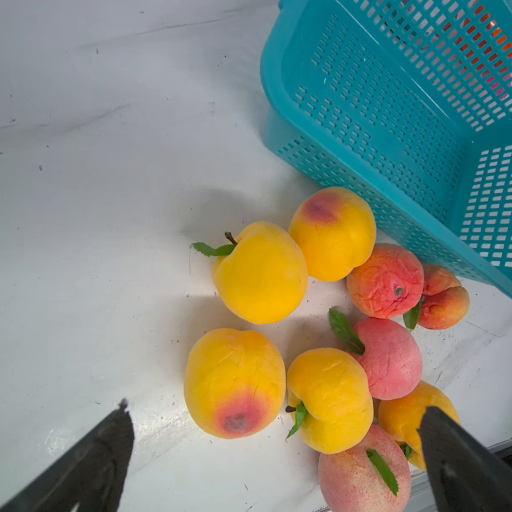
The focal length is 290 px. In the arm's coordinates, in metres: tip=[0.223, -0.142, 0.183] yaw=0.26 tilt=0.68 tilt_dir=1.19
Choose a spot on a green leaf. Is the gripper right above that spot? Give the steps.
Green leaf: at (373, 455)
Where the gripper would land: (180, 330)
Error right in the picture ≈ 0.153 m
Error up in the picture ≈ -0.103 m
Picture right, in the arm's axes = (cos(yaw), sin(yaw)) = (cos(0.26), sin(0.26)) = (0.966, 0.257)
Picture up, in the arm's axes = (-sin(yaw), cos(yaw)) = (-0.257, 0.966)
Move = error right × picture right + error up × picture up = 0.153 × (0.966, 0.257) + (-0.103) × (-0.257, 0.966) = (0.174, -0.060) m
New position = tip + move = (0.223, -0.142) + (0.174, -0.060) = (0.397, -0.202) m
Distance to move = √(0.174² + (-0.060)²) = 0.184 m
Lined up (within 0.02 m)? 0.184 ≥ 0.02, so no
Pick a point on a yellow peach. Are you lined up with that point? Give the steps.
Yellow peach: at (325, 376)
Where the gripper would land: (180, 330)
Error right in the picture ≈ 0.103 m
Error up in the picture ≈ -0.033 m
Picture right, in the arm's axes = (cos(yaw), sin(yaw)) = (cos(0.26), sin(0.26)) = (0.966, 0.257)
Picture up, in the arm's axes = (-sin(yaw), cos(yaw)) = (-0.257, 0.966)
Move = error right × picture right + error up × picture up = 0.103 × (0.966, 0.257) + (-0.033) × (-0.257, 0.966) = (0.108, -0.005) m
New position = tip + move = (0.223, -0.142) + (0.108, -0.005) = (0.331, -0.147) m
Distance to move = √(0.108² + (-0.005)²) = 0.108 m
Lined up (within 0.02 m)? 0.108 ≥ 0.02, so no
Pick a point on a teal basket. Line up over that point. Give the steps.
Teal basket: at (422, 97)
Where the gripper would land: (180, 330)
Error right in the picture ≈ 0.299 m
Error up in the picture ≈ 0.260 m
Picture right, in the arm's axes = (cos(yaw), sin(yaw)) = (cos(0.26), sin(0.26)) = (0.966, 0.257)
Picture up, in the arm's axes = (-sin(yaw), cos(yaw)) = (-0.257, 0.966)
Move = error right × picture right + error up × picture up = 0.299 × (0.966, 0.257) + 0.260 × (-0.257, 0.966) = (0.222, 0.328) m
New position = tip + move = (0.223, -0.142) + (0.222, 0.328) = (0.445, 0.186) m
Distance to move = √(0.222² + 0.328²) = 0.396 m
Lined up before moving (within 0.02 m)? 0.396 ≥ 0.02, so no
